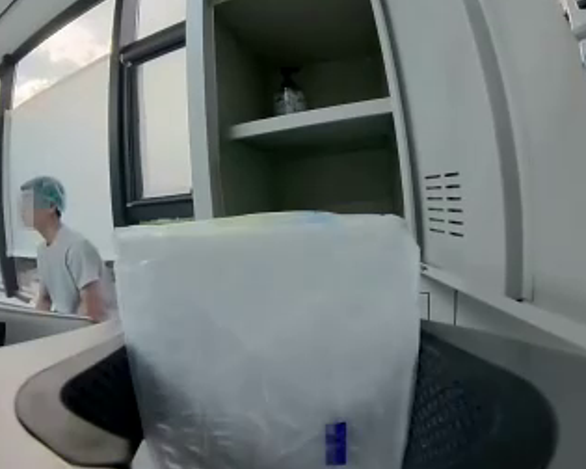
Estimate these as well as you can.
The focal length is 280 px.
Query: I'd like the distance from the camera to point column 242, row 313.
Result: Its depth is about 2.7 in.
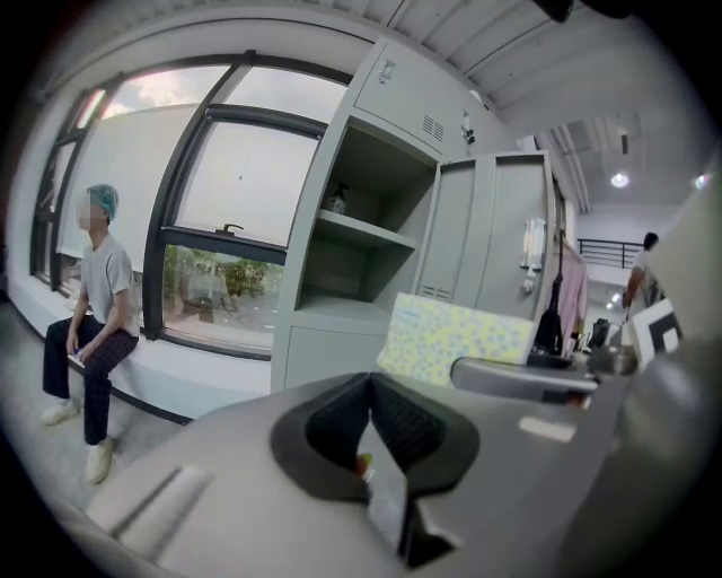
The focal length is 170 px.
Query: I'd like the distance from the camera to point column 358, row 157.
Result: Its depth is about 15.8 in.
